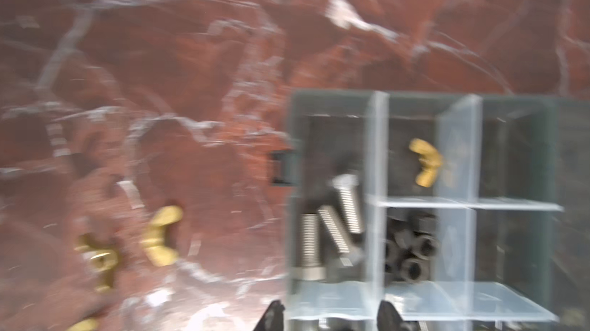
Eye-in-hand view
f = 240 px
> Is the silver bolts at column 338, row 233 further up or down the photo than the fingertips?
up
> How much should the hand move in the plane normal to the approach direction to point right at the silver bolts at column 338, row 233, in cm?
0.6cm right; 4.6cm down
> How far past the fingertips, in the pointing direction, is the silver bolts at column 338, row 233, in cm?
10.0cm
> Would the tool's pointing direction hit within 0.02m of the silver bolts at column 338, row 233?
nope
